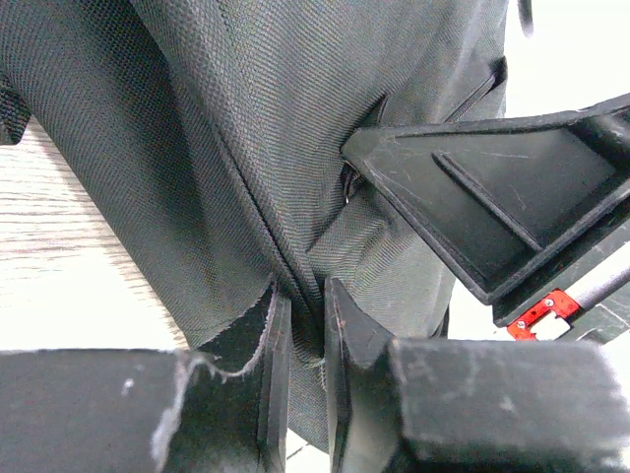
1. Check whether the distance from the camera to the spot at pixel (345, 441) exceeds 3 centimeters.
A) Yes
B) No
A)
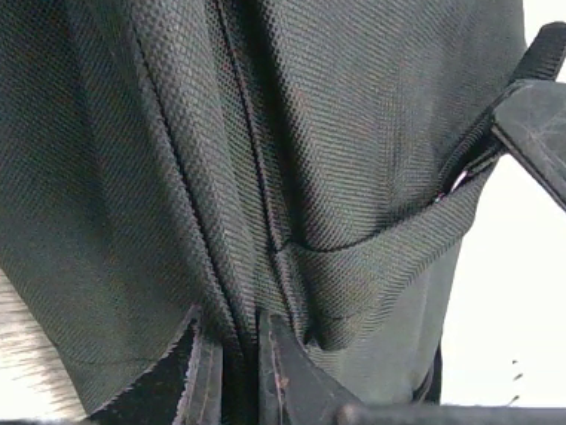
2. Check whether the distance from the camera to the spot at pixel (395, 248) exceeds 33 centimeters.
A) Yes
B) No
B)
